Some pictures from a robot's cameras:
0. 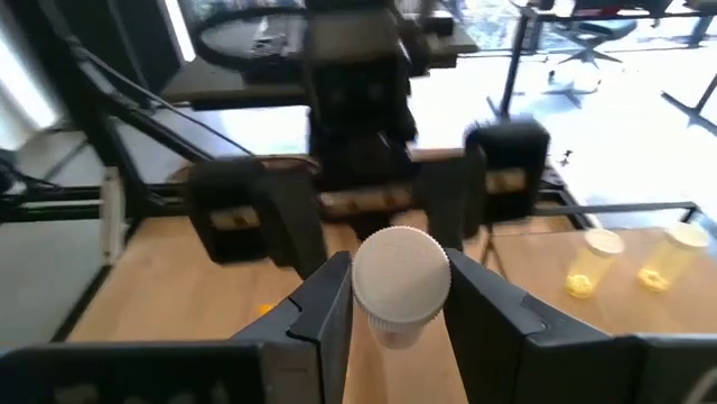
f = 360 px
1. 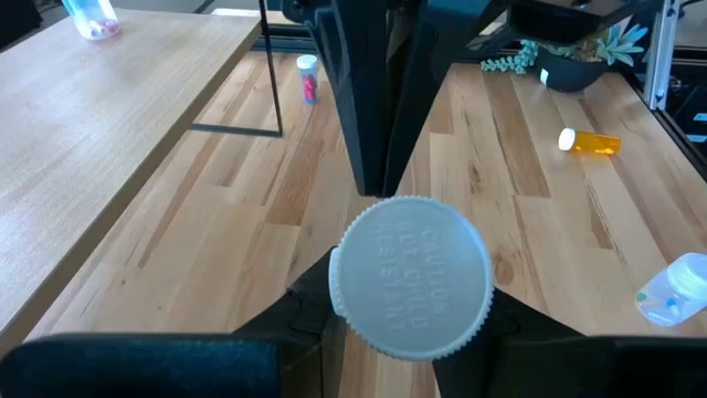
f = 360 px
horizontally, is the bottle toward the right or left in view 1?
right
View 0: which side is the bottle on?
right
